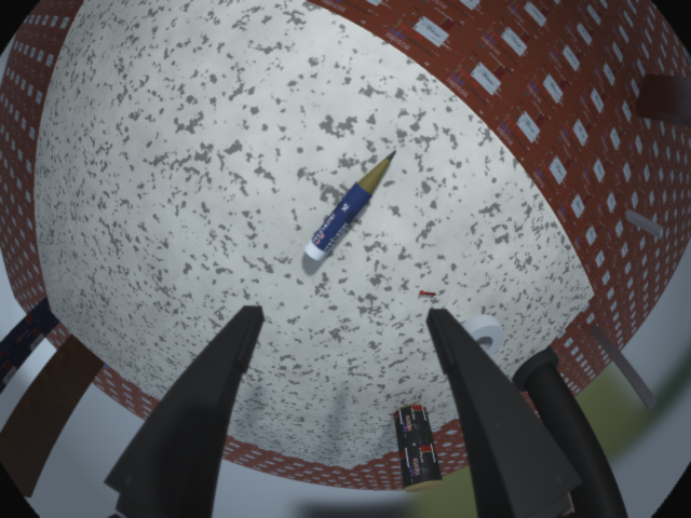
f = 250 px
1. ok so the marker at <347, 210> and the point at <405, 291>, which one is further away from the camera in this shot
Answer in a sentence.
Depth comparison of the marker at <347, 210> and the point at <405, 291>: the farther is the point at <405, 291>.
2. how far apart the point at <491, 85> and the can at <417, 449>
Answer in millimeters. Answer in a sentence.
distance from the point at <491, 85> to the can at <417, 449> is roughly 1268mm
3. Say how far the marker at <347, 210> is from the point at <137, 235>. Answer in millimeters. Tell me briefly.
Straight-line distance, the marker at <347, 210> to the point at <137, 235>: 224mm.
